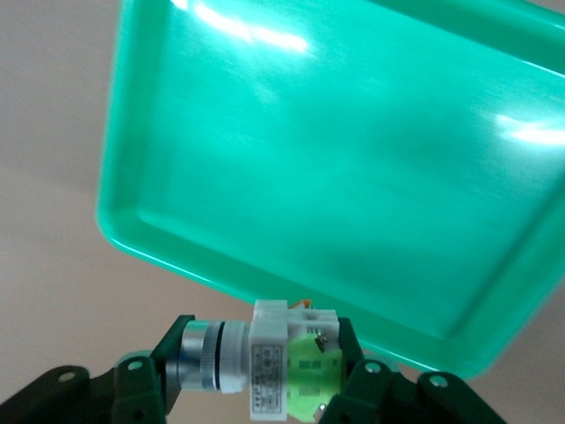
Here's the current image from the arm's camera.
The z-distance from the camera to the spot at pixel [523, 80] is 0.214 metres.
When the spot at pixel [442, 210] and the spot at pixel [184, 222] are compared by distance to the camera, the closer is the spot at pixel [442, 210].
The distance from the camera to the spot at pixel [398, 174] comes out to 0.248 metres.
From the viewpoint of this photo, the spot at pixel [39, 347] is 0.386 metres away.
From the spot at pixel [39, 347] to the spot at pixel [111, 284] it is 0.147 metres.
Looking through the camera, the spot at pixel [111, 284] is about 0.334 metres away.
